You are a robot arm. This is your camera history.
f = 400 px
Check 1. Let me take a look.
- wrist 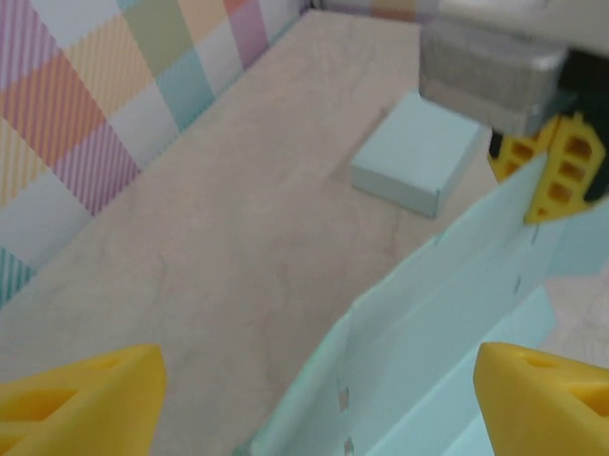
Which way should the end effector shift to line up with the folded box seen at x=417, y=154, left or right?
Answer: It's right for the folded box seen at x=417, y=154.
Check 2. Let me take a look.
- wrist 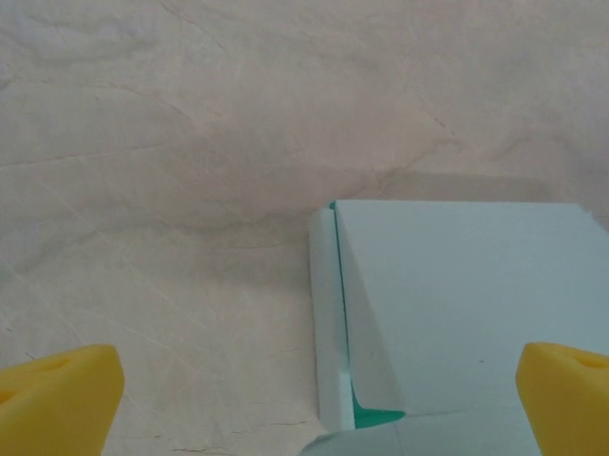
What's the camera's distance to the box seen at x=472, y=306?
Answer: I'd estimate 6.0 inches.
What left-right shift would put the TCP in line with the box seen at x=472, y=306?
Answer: About 2.4 inches to the right.
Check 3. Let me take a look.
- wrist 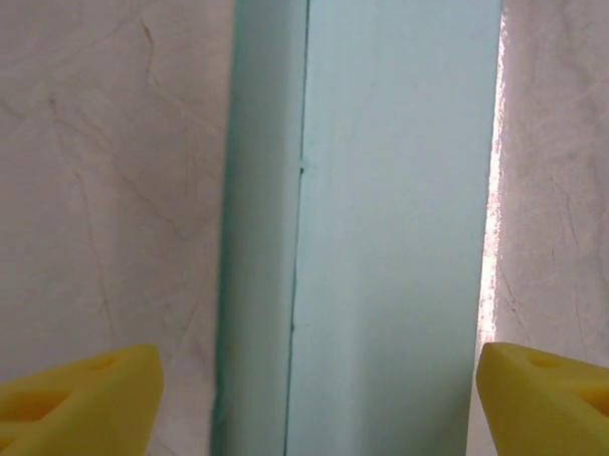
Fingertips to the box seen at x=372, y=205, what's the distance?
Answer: Approximately 1.6 inches.
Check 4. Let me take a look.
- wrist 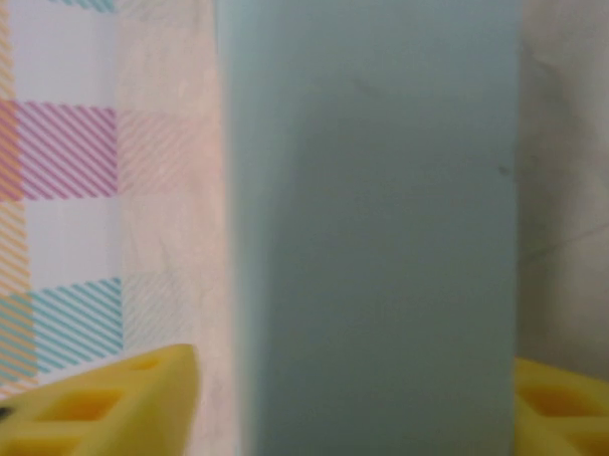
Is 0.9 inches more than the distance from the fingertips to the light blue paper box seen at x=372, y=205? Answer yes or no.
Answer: No
